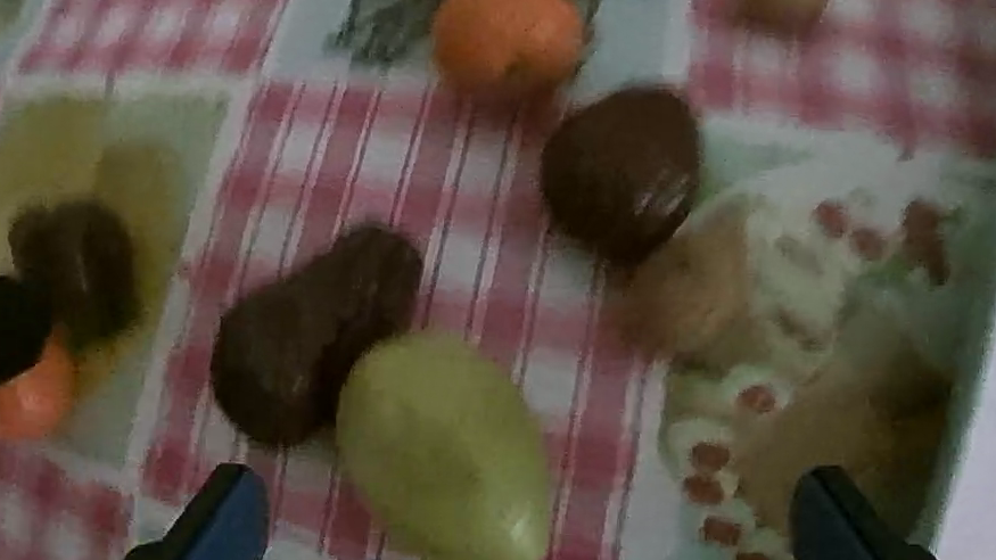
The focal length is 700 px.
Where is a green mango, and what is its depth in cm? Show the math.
Location: (442, 446)
Edge pixels: (376, 516), (527, 404)
Span in the image = √((527 − 376)² + (516 − 404)²) = 188 px
True span ≈ 3.6 cm
Distance from the camera = focal length × true span / span in the image = 700 × 3.6 / 188 = 13.4 cm
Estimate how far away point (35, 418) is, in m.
0.150
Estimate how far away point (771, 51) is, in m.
0.177
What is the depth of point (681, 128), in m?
0.146
